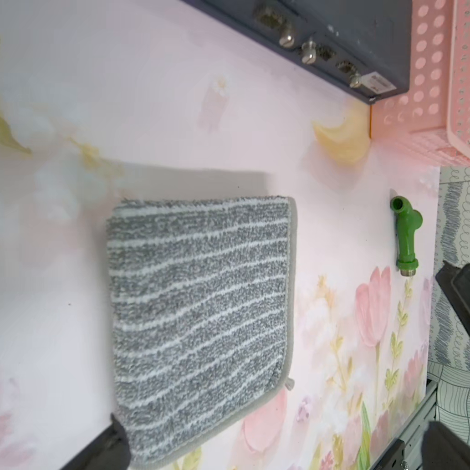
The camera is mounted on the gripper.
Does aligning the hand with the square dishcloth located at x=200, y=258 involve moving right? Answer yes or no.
no
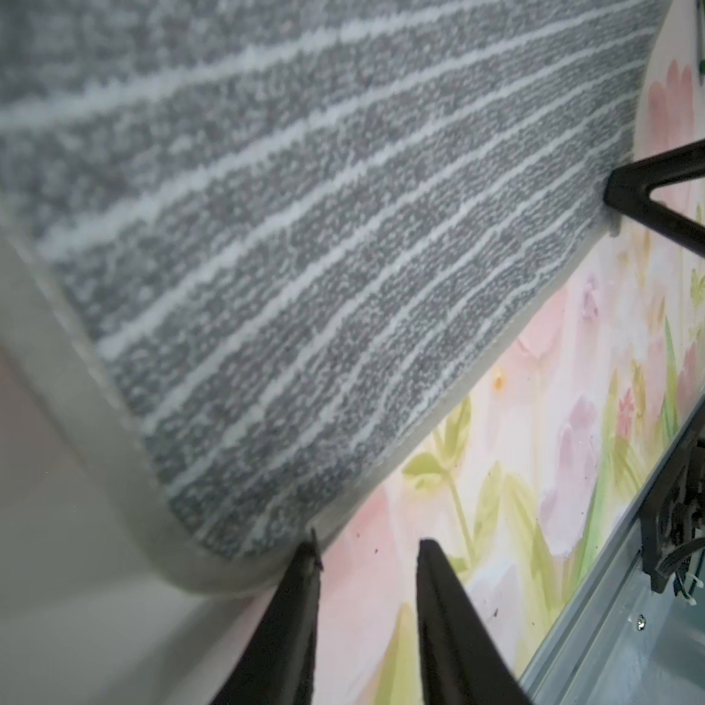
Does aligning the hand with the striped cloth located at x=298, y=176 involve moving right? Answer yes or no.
no
